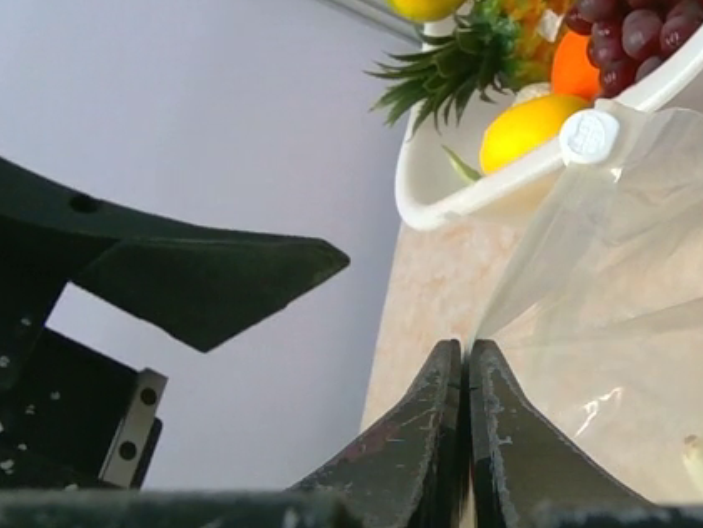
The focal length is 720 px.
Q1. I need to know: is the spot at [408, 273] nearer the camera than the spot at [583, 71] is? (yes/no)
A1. No

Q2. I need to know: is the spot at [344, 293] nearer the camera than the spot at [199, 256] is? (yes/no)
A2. No

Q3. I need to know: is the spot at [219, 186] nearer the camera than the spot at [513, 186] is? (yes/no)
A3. No

